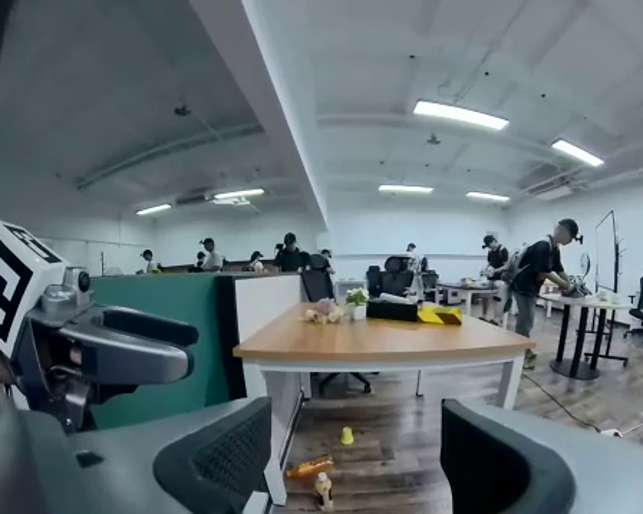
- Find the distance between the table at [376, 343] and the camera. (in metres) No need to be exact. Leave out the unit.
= 0.6
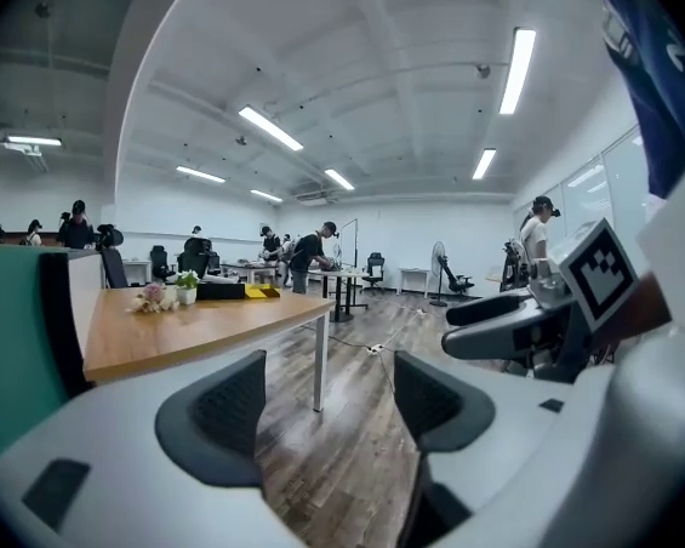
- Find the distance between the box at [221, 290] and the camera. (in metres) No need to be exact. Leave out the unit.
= 0.8
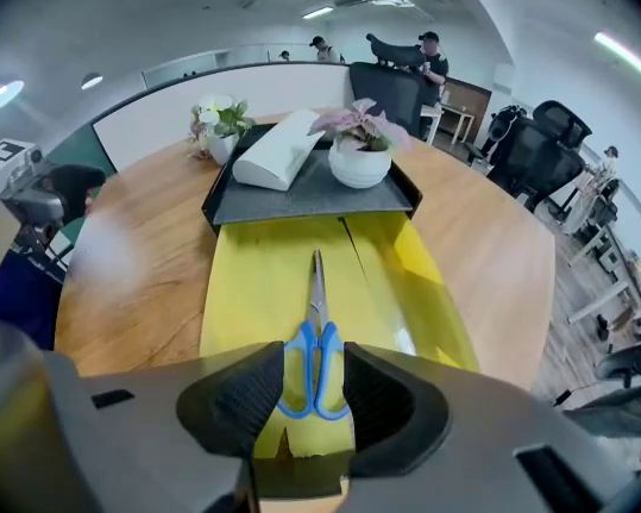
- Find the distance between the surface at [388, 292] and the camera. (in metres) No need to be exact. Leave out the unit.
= 0.2
